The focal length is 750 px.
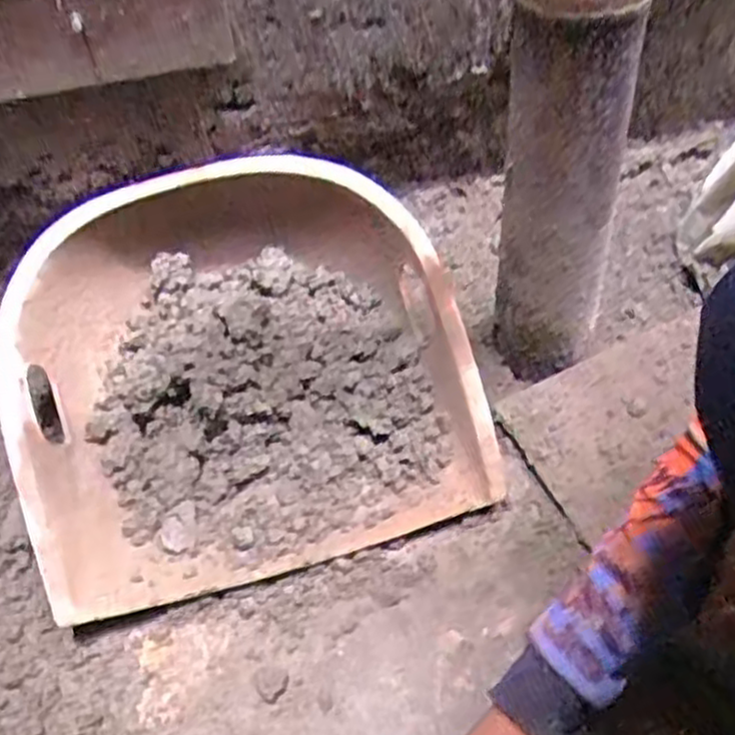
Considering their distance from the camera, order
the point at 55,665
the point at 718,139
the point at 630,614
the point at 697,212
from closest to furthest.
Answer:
the point at 630,614, the point at 55,665, the point at 697,212, the point at 718,139

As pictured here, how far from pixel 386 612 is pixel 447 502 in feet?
0.360

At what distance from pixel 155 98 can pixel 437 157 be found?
324 mm

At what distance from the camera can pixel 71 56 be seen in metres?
0.681

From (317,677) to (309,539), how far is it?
0.114m

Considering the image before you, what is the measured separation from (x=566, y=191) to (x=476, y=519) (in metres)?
0.288

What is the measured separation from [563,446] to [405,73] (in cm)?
43.0

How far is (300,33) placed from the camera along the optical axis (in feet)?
2.457

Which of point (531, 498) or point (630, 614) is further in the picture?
point (531, 498)

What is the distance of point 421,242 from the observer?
0.751m

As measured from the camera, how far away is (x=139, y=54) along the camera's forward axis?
2.328ft

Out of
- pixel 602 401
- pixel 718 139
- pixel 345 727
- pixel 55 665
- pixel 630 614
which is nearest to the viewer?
pixel 630 614

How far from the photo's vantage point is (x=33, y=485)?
25.21 inches

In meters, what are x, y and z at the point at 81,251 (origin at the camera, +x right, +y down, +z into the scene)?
(-0.301, -0.122, 0.792)

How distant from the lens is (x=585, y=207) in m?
0.616

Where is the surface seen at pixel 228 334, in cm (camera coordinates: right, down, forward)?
(-12.7, -3.0, 68.7)

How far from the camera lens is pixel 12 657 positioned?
61.7cm

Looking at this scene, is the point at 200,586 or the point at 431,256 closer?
the point at 200,586

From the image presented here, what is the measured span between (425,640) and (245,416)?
25.3 cm

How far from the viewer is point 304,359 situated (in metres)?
0.720

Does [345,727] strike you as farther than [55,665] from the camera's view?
No

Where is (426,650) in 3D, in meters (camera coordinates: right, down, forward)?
(0.047, 0.224, 0.587)

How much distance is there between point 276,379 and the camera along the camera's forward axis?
27.41 inches
